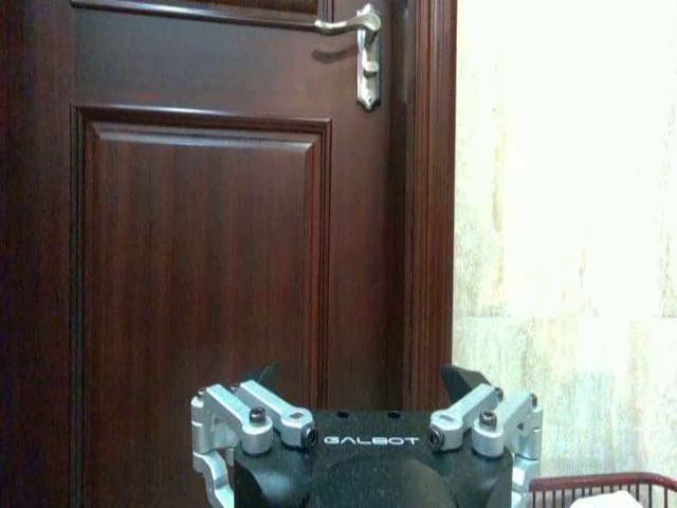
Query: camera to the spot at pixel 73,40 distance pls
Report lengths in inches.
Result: 23.2 inches
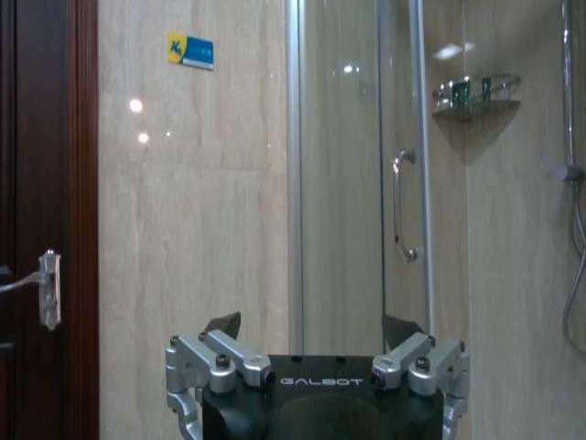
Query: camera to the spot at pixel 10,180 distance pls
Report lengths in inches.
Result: 29.0 inches
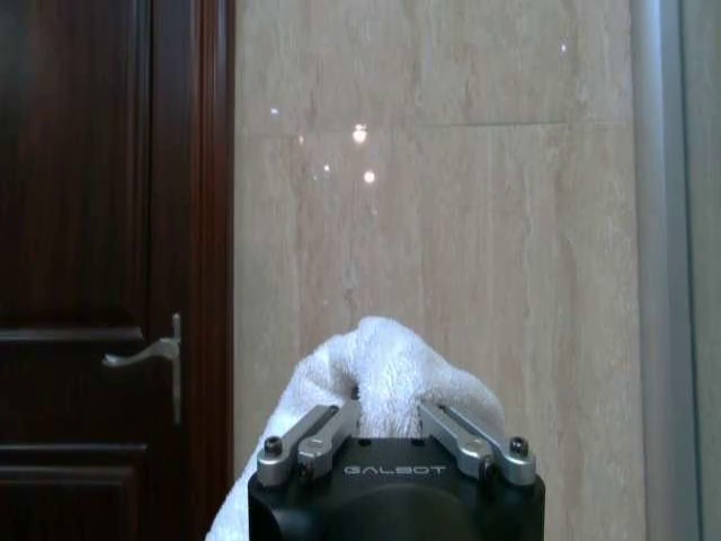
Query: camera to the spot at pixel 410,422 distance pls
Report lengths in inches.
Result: 6.4 inches
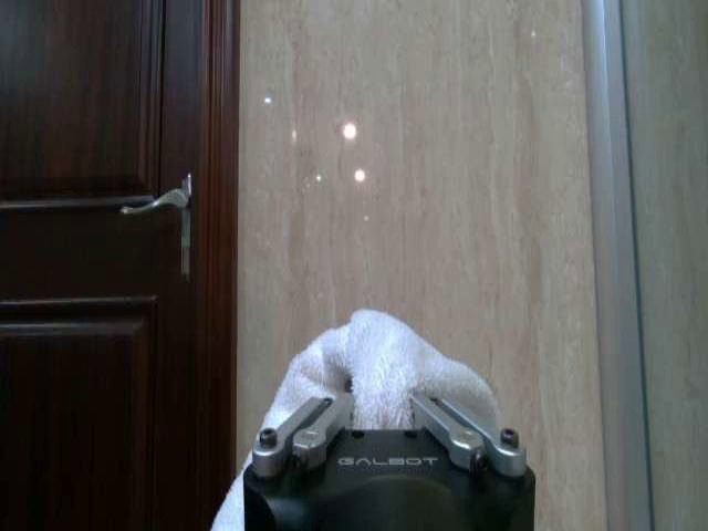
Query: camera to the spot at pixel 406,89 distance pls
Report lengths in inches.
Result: 20.4 inches
